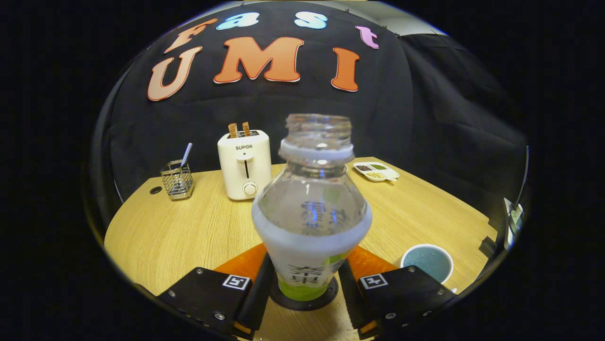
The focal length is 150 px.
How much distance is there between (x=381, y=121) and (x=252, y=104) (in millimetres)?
700

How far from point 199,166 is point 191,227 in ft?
1.326

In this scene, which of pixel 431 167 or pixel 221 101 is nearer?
pixel 221 101

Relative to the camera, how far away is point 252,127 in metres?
0.552

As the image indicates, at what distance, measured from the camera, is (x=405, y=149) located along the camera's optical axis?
91.0cm

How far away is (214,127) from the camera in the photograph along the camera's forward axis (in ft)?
1.613

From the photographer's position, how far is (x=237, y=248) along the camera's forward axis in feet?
0.690

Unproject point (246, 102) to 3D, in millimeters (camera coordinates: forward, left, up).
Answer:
(497, 230, 324)

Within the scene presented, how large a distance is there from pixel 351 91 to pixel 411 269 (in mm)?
805

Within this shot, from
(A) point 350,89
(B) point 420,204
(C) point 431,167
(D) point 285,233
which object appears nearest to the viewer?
(D) point 285,233

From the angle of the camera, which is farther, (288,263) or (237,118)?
(237,118)

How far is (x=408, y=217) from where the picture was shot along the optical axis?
1.020 ft

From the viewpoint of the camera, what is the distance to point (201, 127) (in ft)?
1.544

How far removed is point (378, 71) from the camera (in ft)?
2.034

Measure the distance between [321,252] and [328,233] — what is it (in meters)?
0.012

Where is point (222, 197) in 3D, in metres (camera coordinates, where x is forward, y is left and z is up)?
(0.343, 0.211, -0.057)

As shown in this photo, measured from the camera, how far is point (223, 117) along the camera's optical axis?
0.489 meters
